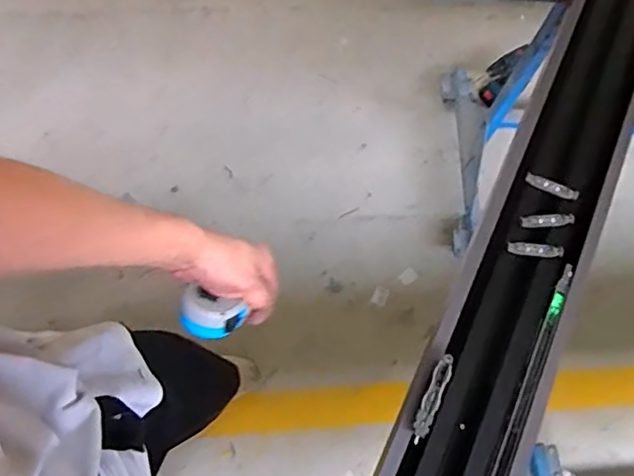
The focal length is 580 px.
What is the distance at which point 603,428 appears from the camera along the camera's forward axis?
1.494 m

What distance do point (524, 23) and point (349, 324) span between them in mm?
1157

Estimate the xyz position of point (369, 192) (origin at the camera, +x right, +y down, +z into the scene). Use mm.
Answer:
(158, -137, 1720)

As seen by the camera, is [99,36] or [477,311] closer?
[477,311]

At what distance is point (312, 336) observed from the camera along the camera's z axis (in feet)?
5.119

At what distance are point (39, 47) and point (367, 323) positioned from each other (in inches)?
54.51

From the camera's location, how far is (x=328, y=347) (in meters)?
1.553

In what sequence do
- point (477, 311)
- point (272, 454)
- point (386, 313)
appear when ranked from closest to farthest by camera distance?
point (477, 311), point (272, 454), point (386, 313)

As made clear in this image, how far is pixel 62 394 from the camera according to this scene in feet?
1.494

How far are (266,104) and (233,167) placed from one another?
0.858ft

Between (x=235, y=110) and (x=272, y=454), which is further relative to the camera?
(x=235, y=110)

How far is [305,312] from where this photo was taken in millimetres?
1575

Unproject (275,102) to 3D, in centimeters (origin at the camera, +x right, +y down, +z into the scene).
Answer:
(-13.2, -43.3, 184.0)

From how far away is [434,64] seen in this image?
6.072 feet

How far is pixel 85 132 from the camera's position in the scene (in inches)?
69.12

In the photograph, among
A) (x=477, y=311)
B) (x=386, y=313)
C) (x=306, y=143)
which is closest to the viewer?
(x=477, y=311)

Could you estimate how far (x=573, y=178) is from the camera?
2.458 feet

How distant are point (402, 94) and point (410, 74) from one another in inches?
3.03

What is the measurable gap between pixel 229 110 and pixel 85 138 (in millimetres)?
443

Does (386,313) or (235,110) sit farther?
(235,110)

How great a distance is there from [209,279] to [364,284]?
1.065 m

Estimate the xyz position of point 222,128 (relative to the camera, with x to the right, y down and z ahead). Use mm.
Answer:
(-292, -336, 1774)

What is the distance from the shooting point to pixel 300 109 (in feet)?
6.014
